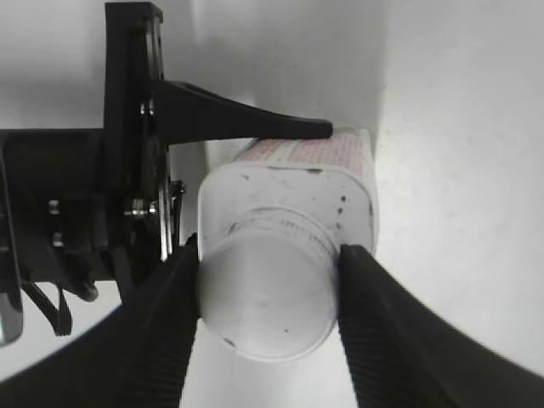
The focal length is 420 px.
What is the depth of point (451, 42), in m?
0.180
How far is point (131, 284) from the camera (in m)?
0.170
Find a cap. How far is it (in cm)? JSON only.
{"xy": [267, 288], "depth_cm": 10.4}
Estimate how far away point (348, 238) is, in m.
0.120
